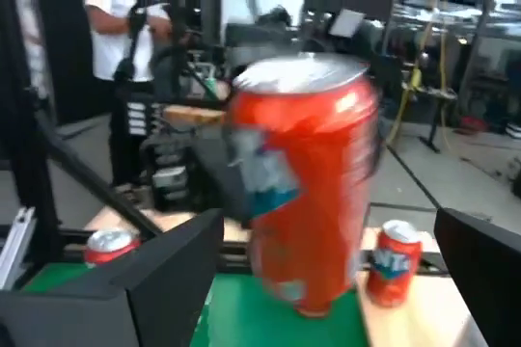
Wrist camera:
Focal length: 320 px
Input: If I wanted my jaws lined up with the red Coca-Cola can @ (x=110, y=242), how far would I slide sideways?
Output: left: 270 mm
Input: What forward advance puts the fingertips level with the red Coca-Cola can @ (x=110, y=242)?
Output: ~255 mm
Input: Based on the wrist camera, what up or down move of the end effector aligns it with the red Coca-Cola can @ (x=110, y=242)?
Output: down: 178 mm
